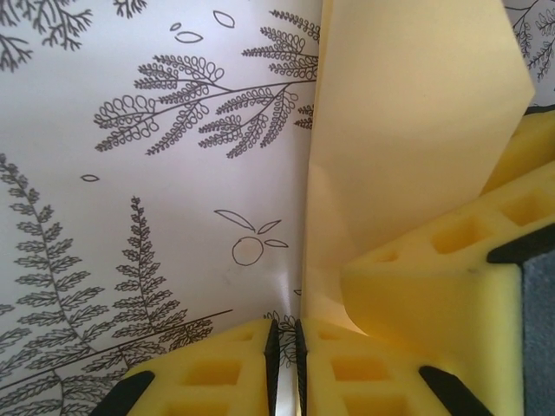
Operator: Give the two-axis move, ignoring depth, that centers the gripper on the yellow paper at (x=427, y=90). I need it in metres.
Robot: Move the gripper 0.033 meters right and 0.062 meters up.
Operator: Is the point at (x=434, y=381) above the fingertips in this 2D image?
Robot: No.
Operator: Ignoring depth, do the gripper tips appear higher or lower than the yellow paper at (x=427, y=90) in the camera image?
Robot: In the camera image, the gripper tips appear lower than the yellow paper at (x=427, y=90).
